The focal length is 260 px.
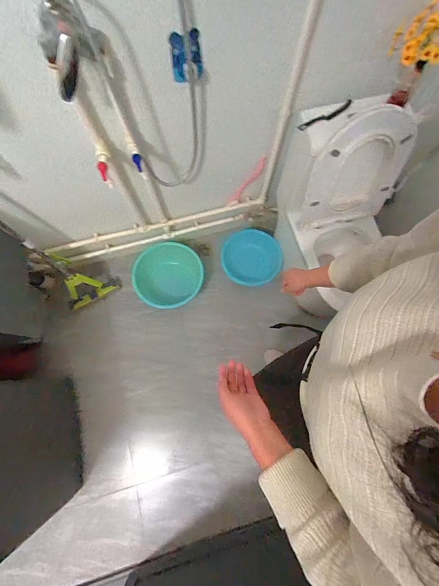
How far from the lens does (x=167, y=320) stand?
138.8 cm

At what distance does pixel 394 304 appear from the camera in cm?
26.3

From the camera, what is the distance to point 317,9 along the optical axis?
0.60m

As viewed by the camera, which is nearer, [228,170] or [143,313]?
[228,170]

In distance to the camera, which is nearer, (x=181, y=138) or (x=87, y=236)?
(x=181, y=138)

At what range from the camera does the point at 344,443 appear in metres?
0.25

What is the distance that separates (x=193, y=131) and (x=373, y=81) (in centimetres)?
62.8

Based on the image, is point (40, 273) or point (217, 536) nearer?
point (217, 536)

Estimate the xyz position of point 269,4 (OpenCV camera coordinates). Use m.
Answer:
(0.127, -0.729, 0.647)

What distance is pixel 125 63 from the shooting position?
0.64 m

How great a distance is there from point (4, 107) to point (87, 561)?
1.68 m

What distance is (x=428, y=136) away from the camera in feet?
2.71

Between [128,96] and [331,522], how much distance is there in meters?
0.99

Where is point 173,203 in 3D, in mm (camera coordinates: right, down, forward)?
(-222, -430, 1231)

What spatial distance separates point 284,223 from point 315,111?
1.988ft

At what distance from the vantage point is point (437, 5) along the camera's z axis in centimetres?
61.7

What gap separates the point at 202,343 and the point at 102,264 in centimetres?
73.0

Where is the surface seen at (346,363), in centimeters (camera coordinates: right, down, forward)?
(14.4, 8.0, 28.9)

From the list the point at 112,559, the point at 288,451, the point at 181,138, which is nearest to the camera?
the point at 288,451

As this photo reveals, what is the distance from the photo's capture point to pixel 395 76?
2.769ft

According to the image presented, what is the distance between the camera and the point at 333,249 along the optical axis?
118.7cm

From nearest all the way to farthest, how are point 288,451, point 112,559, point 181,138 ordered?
point 288,451 < point 181,138 < point 112,559

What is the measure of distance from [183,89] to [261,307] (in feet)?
3.35
